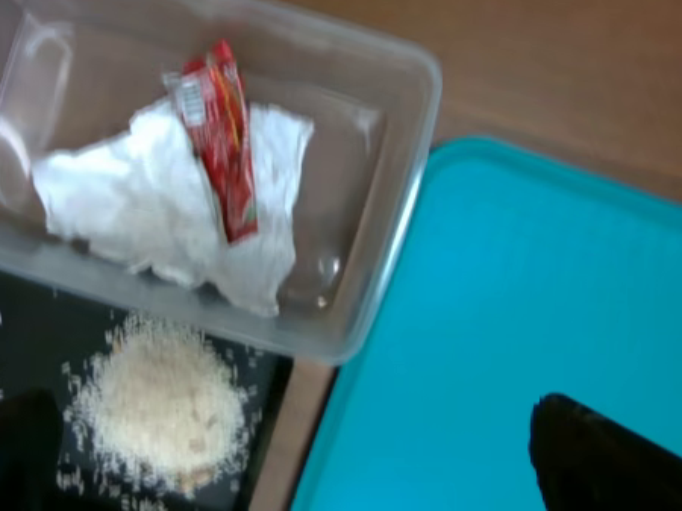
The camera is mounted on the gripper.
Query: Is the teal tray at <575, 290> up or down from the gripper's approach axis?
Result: Down.
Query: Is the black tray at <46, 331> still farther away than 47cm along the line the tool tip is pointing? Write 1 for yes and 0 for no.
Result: 0
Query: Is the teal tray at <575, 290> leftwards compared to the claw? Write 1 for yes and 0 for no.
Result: 0
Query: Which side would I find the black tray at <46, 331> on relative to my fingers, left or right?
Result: Left.
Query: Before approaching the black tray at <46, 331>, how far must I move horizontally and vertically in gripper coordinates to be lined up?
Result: Left by 19cm, then down by 15cm.
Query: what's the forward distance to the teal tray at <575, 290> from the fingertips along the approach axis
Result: 25cm.
